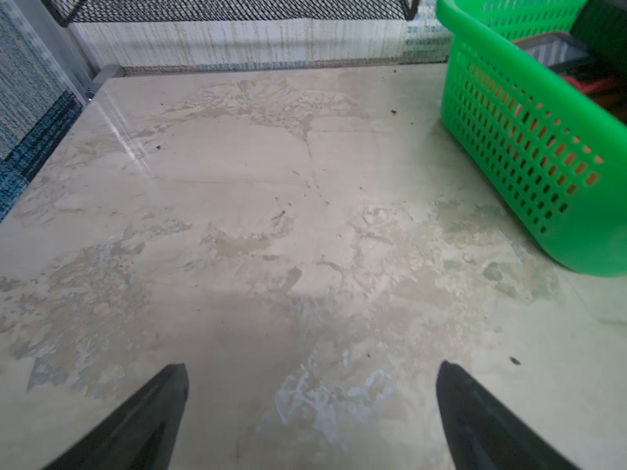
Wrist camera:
In camera coordinates, the spot at pixel [605, 336] has a depth of 15.8 cm.
The spot at pixel [301, 251] lies at roughly 19.3 cm from the camera.
Between the spot at pixel [9, 38] and the spot at pixel [285, 330], the one closer to the camera is the spot at pixel [285, 330].
Relative to the camera, the spot at pixel [298, 213] sits at a depth of 21.2 cm.
The spot at pixel [579, 383] sits 14.5 cm from the camera.
The image puts the spot at pixel [592, 342] at a depth of 15.6 cm.
Measured point to point, the spot at pixel [301, 251] and the spot at pixel [605, 336] are 19.4 cm apart.
The direct distance between the spot at pixel [298, 213] and the spot at pixel [592, 342] works out to 20.2 cm.
